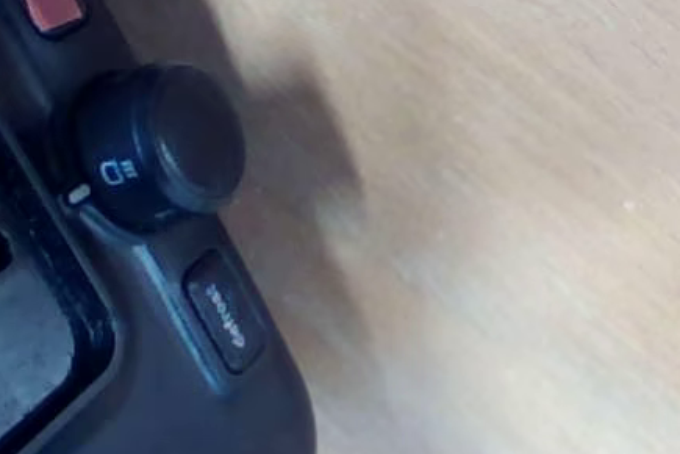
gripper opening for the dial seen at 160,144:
1.4 inches
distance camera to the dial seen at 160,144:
9.7 inches
